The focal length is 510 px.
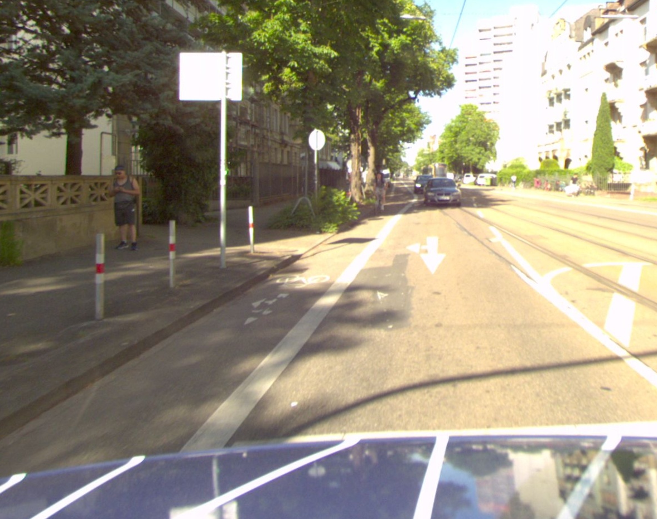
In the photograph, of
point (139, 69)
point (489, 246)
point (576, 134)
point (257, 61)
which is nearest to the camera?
point (139, 69)

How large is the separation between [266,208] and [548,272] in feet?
56.0

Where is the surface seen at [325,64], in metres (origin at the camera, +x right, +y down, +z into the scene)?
(0.00, -5.94, 15.29)

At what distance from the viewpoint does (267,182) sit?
24957mm

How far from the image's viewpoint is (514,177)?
170ft

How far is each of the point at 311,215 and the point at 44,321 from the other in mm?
9140

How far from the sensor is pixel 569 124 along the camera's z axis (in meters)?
52.4

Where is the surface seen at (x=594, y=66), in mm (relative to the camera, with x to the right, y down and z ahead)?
(27051, -19384, 45066)

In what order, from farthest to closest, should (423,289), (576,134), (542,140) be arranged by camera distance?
(542,140) → (576,134) → (423,289)

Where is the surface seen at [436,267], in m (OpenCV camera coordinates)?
(2.08, 0.16, 9.32)

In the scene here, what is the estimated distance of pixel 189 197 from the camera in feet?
50.1

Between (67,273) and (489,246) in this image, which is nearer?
(67,273)

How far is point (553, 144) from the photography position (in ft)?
175

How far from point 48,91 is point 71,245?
9.76 feet

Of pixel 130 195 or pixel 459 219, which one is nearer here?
pixel 130 195

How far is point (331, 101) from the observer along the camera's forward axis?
53.2 feet

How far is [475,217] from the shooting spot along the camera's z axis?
18.4 metres

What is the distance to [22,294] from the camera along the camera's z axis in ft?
26.1

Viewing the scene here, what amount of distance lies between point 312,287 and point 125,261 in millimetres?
4025

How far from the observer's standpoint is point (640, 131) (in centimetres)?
3615

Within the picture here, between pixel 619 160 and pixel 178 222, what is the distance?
107ft

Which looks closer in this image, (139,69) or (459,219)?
(139,69)

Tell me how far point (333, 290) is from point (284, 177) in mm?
20803
